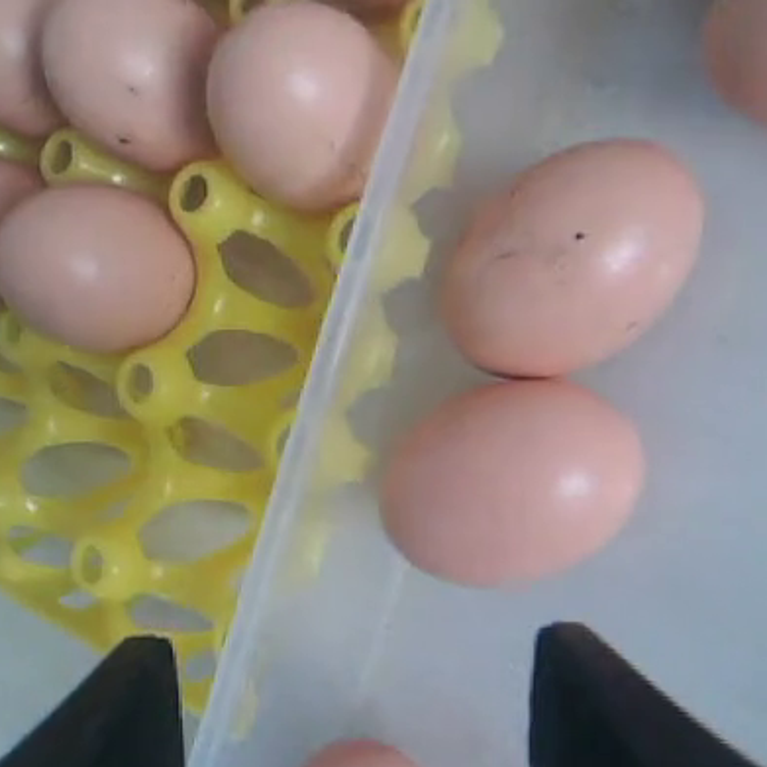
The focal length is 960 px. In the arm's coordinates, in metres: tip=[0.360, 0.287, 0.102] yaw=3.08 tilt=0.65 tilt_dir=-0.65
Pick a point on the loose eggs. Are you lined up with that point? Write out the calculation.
Loose eggs: pixel (511, 481)
Spot straight below the gripper: (618, 577)
Error right in the picture ≈ -0.009 m
Error up in the picture ≈ 0.023 m
Picture right, in the arm's axes = (cos(yaw), sin(yaw)) = (cos(3.08), sin(3.08)) = (-0.998, 0.062)
Picture up, in the arm's axes = (-sin(yaw), cos(yaw)) = (-0.062, -0.998)
Move = error right * picture right + error up * picture up = -0.009 * (-0.998, 0.062) + 0.023 * (-0.062, -0.998) = (0.008, -0.024) m
Target = tip + move = (0.360, 0.287) + (0.008, -0.024) = (0.368, 0.263) m
Length of the move = sqrt(0.008^2 + (-0.024)^2) = 0.025 m
Lined up (within 0.02 m)? 0.025 >= 0.02, so no
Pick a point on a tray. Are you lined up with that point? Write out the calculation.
Tray: pixel (89, 491)
Spot straight below the gripper: (618, 577)
Error right in the picture ≈ -0.146 m
Error up in the picture ≈ 0.013 m
Picture right, in the arm's axes = (cos(yaw), sin(yaw)) = (cos(3.08), sin(3.08)) = (-0.998, 0.062)
Picture up, in the arm's axes = (-sin(yaw), cos(yaw)) = (-0.062, -0.998)
Move = error right * picture right + error up * picture up = -0.146 * (-0.998, 0.062) + 0.013 * (-0.062, -0.998) = (0.145, -0.022) m
Target = tip + move = (0.360, 0.287) + (0.145, -0.022) = (0.505, 0.265) m
Length of the move = sqrt(0.145^2 + (-0.022)^2) = 0.147 m
Lined up (within 0.02 m)? 0.147 >= 0.02, so no
